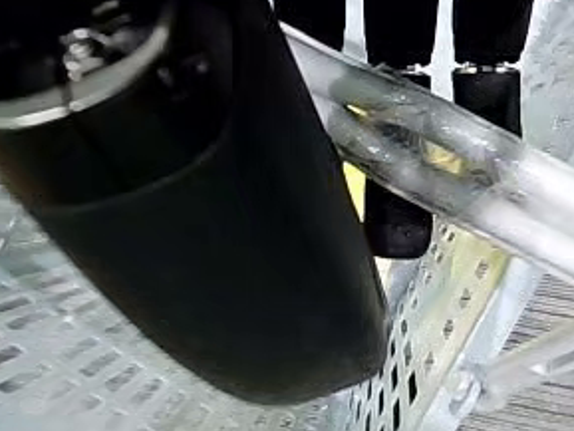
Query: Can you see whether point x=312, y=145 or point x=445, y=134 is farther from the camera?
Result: Point x=445, y=134.
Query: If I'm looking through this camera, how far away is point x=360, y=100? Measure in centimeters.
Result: 10.3 cm.
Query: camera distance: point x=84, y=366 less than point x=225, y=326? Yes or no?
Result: No.
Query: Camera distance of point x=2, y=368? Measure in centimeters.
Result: 31.9 cm.
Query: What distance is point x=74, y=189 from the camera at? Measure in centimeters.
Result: 6.4 cm.
